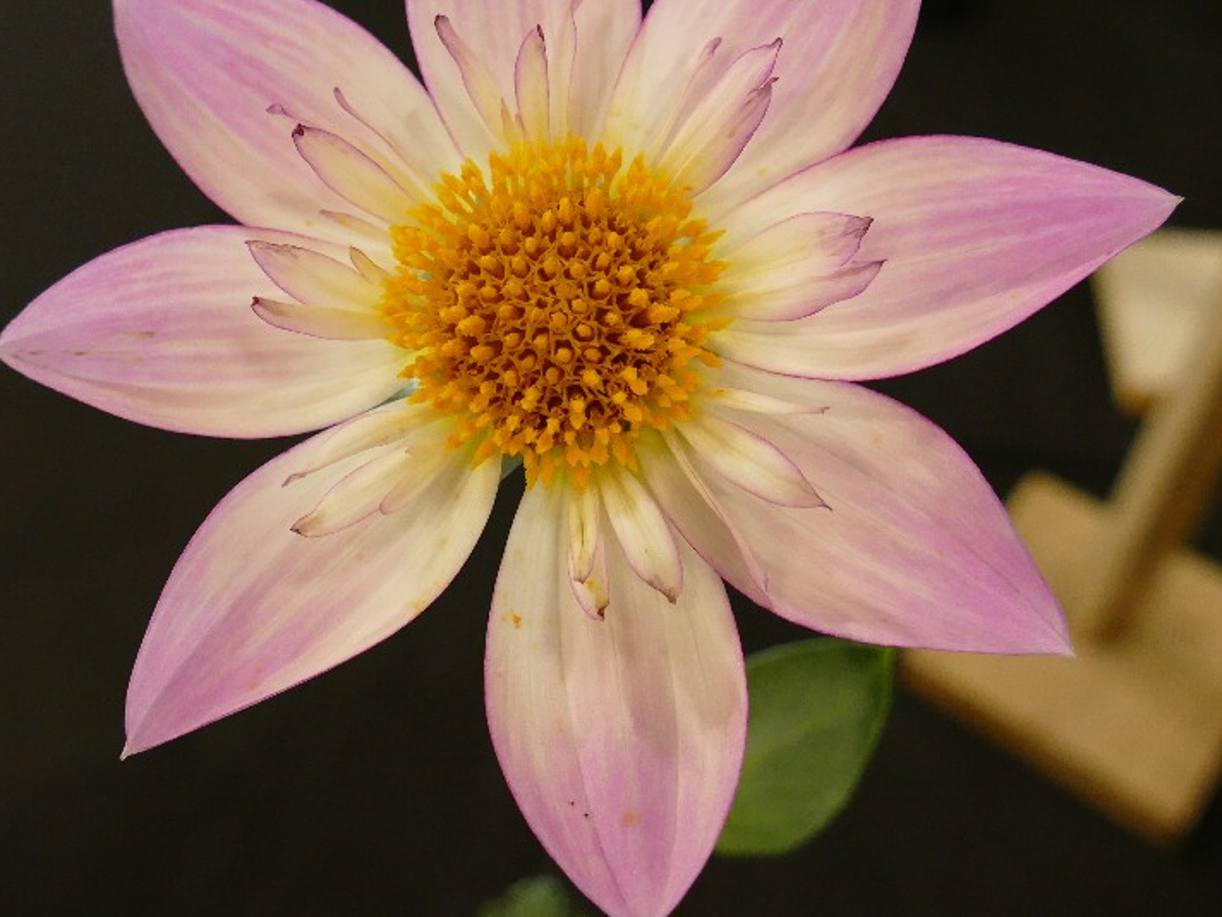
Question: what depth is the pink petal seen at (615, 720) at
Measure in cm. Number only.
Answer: 11.1

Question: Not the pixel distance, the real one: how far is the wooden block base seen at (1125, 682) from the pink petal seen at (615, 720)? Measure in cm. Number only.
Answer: 26.0

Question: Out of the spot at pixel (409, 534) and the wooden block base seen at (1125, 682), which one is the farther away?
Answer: wooden block base seen at (1125, 682)

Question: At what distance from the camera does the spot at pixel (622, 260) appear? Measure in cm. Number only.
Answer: 12.5

